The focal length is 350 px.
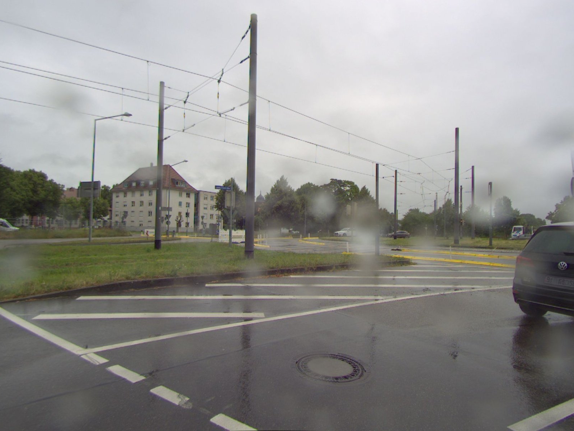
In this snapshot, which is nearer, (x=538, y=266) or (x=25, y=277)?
(x=538, y=266)

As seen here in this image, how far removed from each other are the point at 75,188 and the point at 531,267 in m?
31.4

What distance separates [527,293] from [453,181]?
24414 millimetres

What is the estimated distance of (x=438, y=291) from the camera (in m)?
7.56

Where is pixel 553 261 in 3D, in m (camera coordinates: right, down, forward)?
(3.63, 0.60, 4.94)

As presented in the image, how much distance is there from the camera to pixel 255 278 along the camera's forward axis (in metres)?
8.82

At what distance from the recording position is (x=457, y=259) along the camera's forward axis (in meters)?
14.1

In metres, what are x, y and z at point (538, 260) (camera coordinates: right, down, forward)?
(3.59, 0.62, 5.16)

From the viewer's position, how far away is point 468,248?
70.5 ft

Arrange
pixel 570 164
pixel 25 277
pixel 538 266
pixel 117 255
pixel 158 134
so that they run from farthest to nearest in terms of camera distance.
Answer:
pixel 158 134
pixel 117 255
pixel 570 164
pixel 25 277
pixel 538 266

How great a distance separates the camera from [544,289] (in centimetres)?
501

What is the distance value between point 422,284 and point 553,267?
3.61 meters

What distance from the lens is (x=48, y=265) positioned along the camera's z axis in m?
10.4

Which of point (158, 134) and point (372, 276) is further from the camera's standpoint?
point (158, 134)

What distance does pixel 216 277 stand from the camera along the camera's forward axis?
324 inches

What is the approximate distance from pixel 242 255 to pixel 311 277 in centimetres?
341

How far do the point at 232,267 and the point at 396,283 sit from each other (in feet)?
13.2

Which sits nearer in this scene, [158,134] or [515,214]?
[158,134]

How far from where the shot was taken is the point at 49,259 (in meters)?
11.9

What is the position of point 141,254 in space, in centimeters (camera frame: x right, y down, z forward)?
(-600, 155, 1437)

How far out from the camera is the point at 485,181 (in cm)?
2287

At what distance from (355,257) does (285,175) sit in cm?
6341

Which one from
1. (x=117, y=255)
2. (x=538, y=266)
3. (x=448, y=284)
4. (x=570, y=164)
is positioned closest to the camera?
(x=538, y=266)
